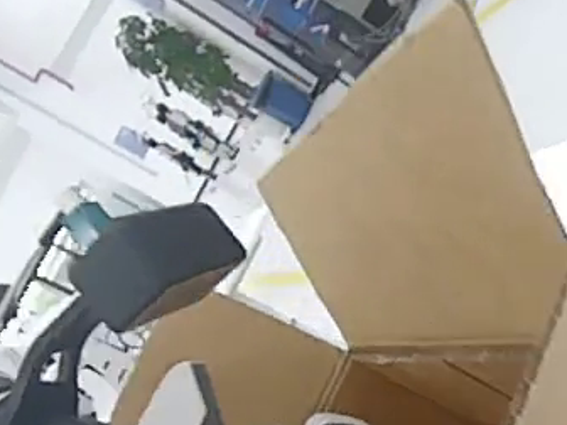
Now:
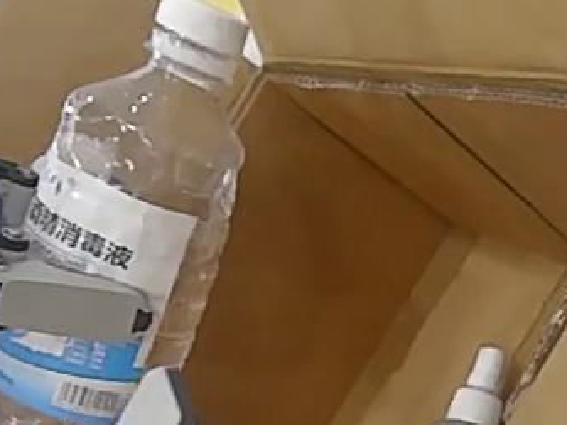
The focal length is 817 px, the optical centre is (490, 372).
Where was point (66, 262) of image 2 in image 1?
out of view
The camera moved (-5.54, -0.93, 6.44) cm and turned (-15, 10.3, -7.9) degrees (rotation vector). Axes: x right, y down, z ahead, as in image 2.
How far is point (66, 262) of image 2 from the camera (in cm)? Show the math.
Match in image 1: out of view, so can't triangulate
Depth ≈ 27.3 cm
